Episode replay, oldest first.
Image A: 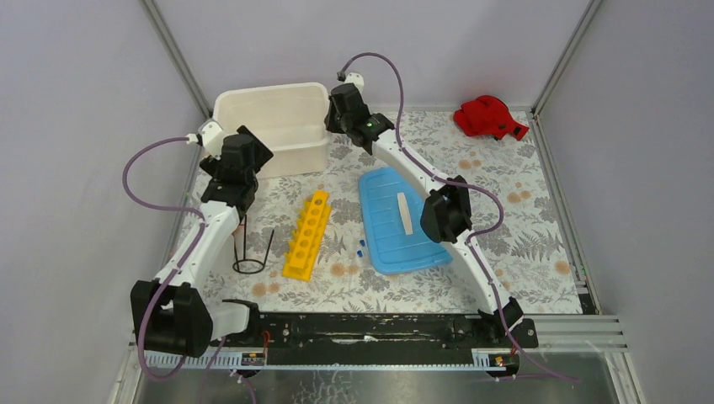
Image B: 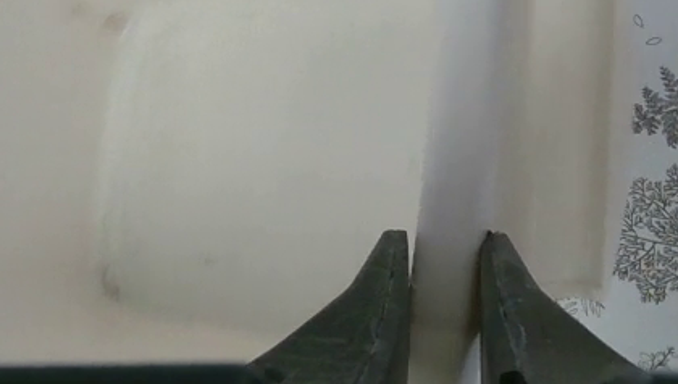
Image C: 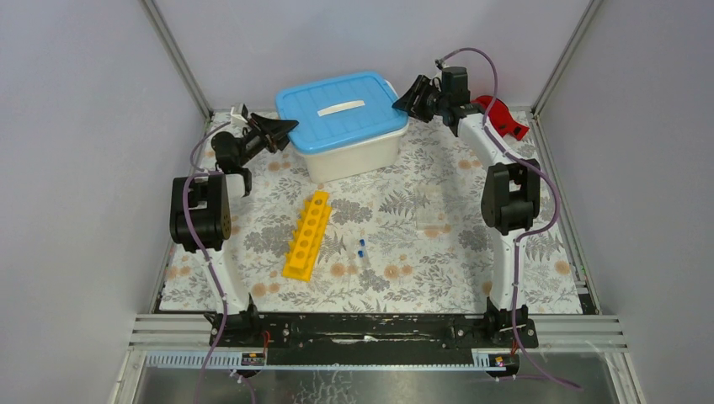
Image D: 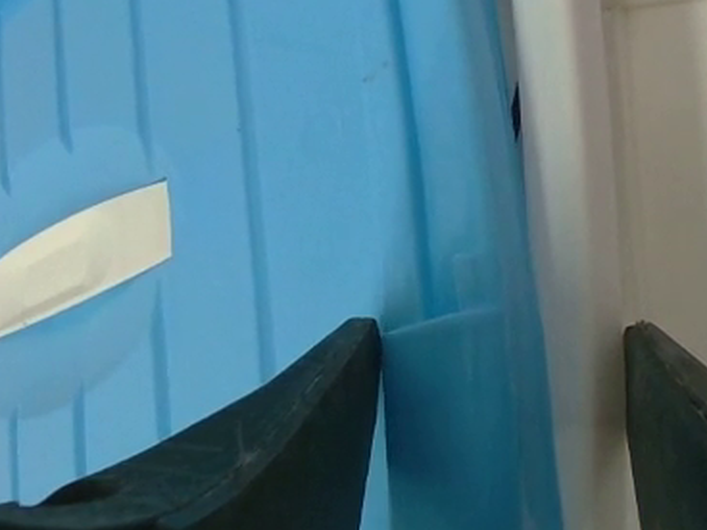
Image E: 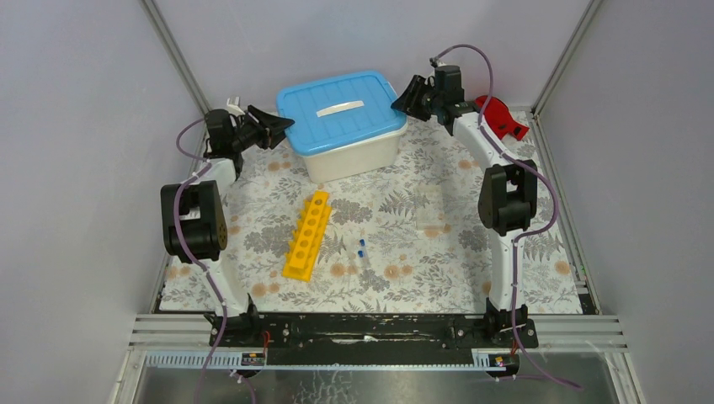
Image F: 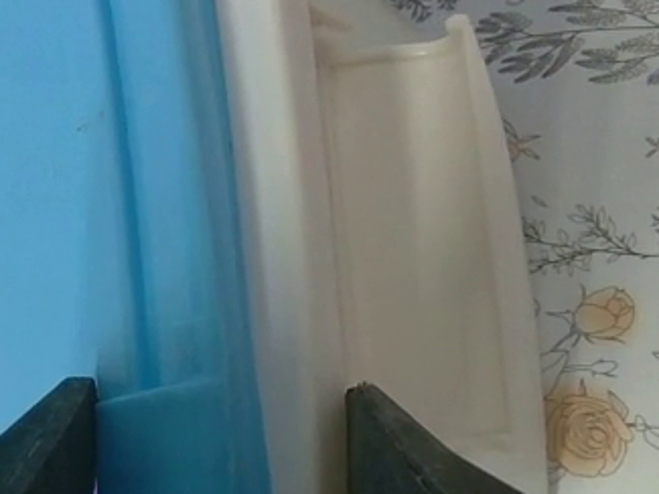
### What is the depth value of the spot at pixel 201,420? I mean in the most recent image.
Its depth is about 0.136 m.

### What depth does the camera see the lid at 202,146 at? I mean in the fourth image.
It's about 0.199 m away.

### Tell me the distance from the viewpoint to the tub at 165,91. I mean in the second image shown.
0.384 m or so.

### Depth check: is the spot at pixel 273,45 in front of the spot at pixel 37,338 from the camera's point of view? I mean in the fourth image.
Yep

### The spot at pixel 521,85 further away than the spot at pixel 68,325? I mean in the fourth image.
Nope

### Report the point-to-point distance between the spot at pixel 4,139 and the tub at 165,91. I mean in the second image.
About 0.081 m apart.

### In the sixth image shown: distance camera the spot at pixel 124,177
Roughly 0.149 m.

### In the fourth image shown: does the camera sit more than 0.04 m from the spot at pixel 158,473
Yep

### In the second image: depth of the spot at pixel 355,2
Around 0.335 m.

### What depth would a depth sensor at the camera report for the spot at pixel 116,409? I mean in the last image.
Close to 0.143 m.

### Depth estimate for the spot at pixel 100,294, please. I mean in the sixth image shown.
I'd say 0.150 m.

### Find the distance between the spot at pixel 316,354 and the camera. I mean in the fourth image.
Its depth is about 0.124 m.

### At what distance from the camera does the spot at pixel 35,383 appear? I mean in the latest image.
The depth is 0.157 m.

